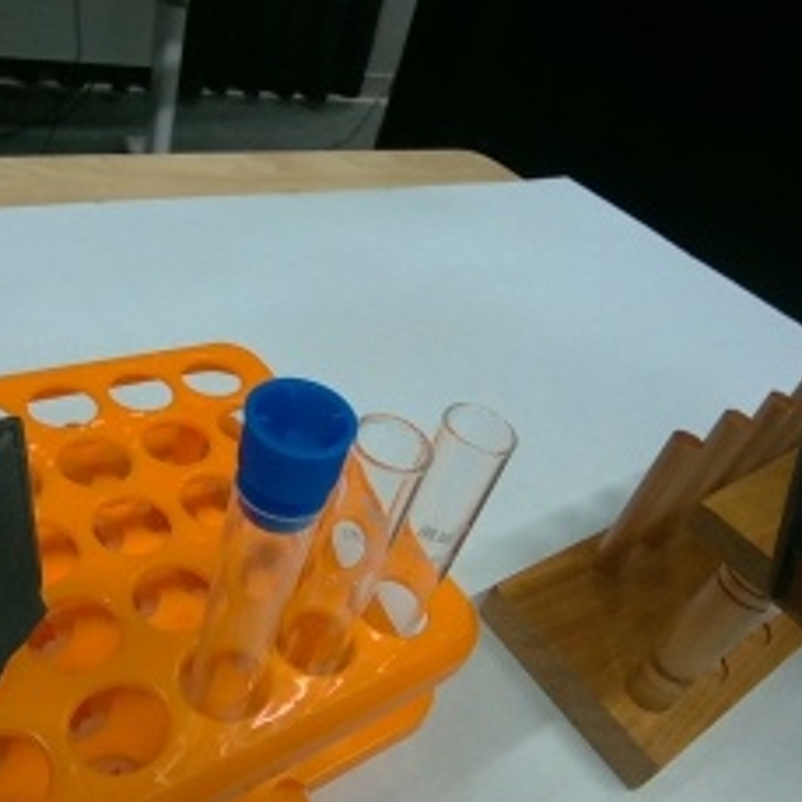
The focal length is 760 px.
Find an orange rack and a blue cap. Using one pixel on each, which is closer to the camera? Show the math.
Orange rack: pixel (89, 758), depth ≈ 13.9 cm
Blue cap: pixel (299, 415), depth ≈ 11.2 cm
Comparison: 11.2 < 13.9
Closer: blue cap
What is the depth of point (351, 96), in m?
2.666
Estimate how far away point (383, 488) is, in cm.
12.9
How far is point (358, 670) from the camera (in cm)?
16.4
